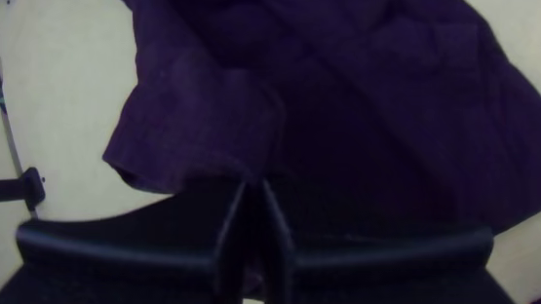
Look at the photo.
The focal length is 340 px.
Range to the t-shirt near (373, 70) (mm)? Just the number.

227

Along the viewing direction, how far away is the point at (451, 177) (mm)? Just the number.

216

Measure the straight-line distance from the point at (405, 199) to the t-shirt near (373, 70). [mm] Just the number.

97

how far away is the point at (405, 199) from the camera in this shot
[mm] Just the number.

230

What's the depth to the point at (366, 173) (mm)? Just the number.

237

